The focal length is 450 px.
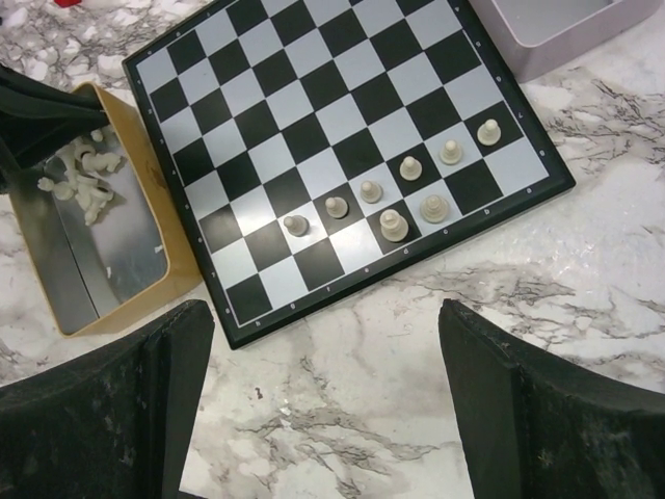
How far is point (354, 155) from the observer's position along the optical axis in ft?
1.13

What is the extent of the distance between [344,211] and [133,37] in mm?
281

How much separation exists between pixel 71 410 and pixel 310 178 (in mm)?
292

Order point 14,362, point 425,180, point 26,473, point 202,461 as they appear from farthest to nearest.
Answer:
point 14,362 → point 202,461 → point 425,180 → point 26,473

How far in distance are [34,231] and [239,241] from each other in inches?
7.33

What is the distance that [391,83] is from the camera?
13.53 inches

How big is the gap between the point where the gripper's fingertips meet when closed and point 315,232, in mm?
200

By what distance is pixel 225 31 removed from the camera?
1.269 ft

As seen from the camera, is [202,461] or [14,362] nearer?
[202,461]

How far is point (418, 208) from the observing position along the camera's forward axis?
32.9cm

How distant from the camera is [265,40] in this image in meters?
0.38

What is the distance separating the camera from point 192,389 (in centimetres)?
13.1

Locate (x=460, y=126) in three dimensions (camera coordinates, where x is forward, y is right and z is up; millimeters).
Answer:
(327, 93, 90)

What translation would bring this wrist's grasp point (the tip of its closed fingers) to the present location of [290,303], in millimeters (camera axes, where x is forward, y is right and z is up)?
(197, -29, -21)

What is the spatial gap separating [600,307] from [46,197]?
476 mm

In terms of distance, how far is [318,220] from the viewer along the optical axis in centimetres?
34.7

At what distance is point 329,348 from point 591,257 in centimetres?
20.1

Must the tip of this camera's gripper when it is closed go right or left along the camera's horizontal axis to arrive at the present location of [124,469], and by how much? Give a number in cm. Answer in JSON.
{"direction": "left", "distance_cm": 3.9}

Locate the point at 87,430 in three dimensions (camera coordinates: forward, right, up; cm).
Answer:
(7.8, -4.2, -3.1)

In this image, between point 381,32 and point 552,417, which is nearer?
point 552,417

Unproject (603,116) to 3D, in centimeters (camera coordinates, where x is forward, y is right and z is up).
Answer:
(31.8, 19.4, 9.5)

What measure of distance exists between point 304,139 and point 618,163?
0.23 m

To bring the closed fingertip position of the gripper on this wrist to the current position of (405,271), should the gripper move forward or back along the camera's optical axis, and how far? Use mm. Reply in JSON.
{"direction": "forward", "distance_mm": 193}

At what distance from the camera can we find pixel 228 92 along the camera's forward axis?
0.38 m

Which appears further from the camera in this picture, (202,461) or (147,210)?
(147,210)

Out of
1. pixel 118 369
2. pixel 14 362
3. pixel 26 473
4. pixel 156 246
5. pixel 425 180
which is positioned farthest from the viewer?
pixel 14 362

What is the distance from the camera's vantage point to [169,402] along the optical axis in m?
0.11
